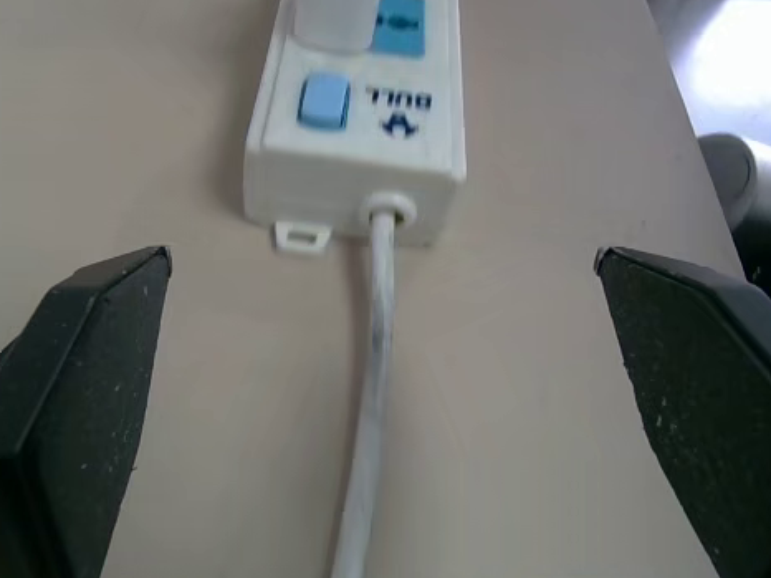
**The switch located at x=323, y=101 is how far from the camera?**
Around 16.7 cm.

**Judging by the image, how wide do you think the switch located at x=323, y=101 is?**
It measures about 1.3 cm.

